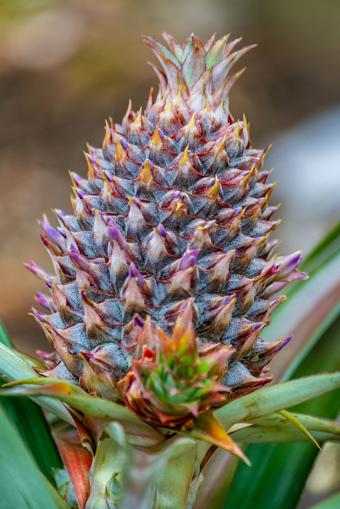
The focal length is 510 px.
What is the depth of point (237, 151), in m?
0.201
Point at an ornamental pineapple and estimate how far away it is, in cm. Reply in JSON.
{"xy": [166, 250], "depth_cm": 17.4}
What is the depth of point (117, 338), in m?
0.171
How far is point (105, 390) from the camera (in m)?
0.168
